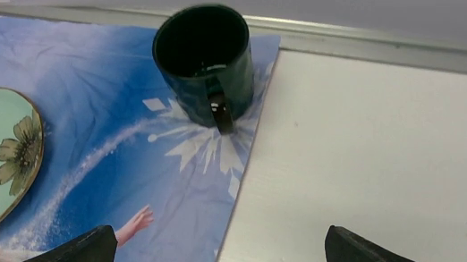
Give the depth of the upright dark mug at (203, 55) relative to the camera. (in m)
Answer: 0.368 meters
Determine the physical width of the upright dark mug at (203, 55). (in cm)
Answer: 8.4 centimeters
